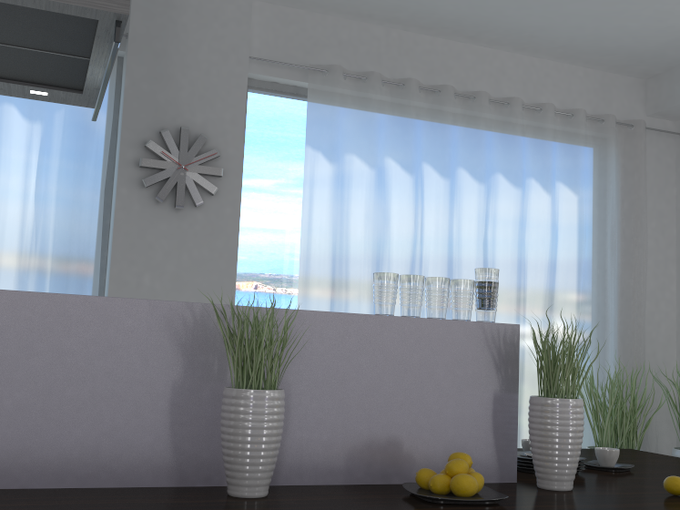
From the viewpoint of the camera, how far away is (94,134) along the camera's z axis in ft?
15.8

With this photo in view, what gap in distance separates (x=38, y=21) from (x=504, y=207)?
4178mm

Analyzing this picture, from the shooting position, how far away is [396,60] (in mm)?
5711

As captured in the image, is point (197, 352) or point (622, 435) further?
point (622, 435)

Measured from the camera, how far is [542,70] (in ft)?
20.2

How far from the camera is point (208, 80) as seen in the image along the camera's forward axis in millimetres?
5049

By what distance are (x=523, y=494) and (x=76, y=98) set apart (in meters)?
1.95

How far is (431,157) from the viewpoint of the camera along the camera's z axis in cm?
567

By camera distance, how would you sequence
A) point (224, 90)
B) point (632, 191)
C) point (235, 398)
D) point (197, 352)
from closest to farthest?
point (235, 398)
point (197, 352)
point (224, 90)
point (632, 191)

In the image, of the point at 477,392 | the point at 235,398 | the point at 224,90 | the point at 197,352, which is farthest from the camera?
the point at 224,90

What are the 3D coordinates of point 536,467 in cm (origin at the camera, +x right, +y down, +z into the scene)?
(53, 58, 219)

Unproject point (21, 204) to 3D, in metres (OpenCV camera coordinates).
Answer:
(-1.83, -0.29, 4.62)

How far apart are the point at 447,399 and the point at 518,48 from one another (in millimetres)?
4347

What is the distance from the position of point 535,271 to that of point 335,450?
405cm

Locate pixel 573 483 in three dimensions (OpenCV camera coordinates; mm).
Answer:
(673, 656, 2321)

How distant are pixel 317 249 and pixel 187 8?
1717 mm

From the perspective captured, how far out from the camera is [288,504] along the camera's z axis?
1.78m

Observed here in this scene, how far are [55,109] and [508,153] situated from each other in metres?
3.11

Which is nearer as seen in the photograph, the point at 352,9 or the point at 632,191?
the point at 352,9

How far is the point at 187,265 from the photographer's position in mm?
4886

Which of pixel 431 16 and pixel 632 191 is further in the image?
pixel 632 191

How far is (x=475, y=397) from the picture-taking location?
2260 millimetres

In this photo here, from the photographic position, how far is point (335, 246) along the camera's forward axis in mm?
5305
